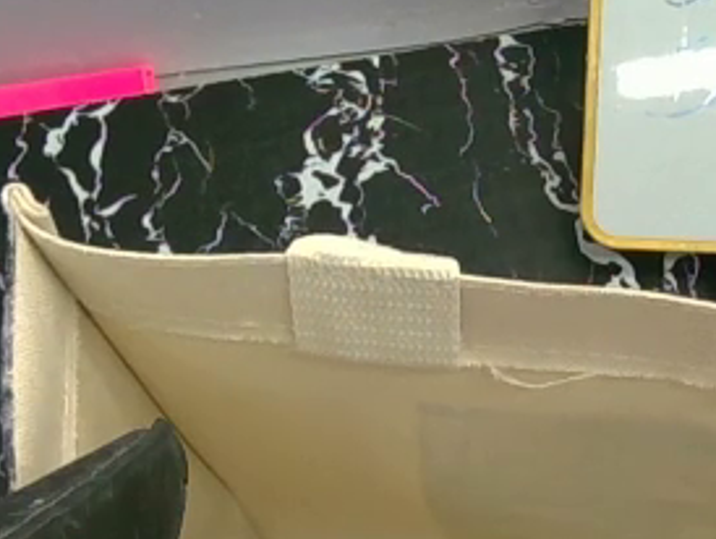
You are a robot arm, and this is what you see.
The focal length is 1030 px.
- distance camera to point (547, 537): 0.333 m.
- camera-to-point (139, 495) distance: 0.137 m.
- point (369, 524) depth estimate: 0.378 m.
- point (560, 189) depth from viewpoint: 0.591 m.
